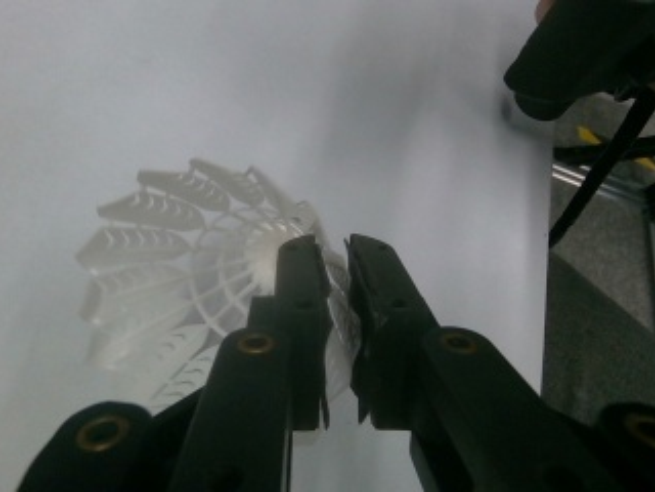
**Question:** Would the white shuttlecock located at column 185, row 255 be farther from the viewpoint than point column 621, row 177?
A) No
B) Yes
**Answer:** A

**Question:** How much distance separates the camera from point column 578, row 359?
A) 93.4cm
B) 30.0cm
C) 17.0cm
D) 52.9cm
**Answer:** B

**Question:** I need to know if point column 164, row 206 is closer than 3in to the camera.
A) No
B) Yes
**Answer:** A

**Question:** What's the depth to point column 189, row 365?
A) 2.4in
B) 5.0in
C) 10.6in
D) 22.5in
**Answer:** B

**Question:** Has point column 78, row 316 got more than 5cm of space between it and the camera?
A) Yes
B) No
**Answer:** A

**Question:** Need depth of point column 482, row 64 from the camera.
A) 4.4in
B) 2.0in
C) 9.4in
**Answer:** C

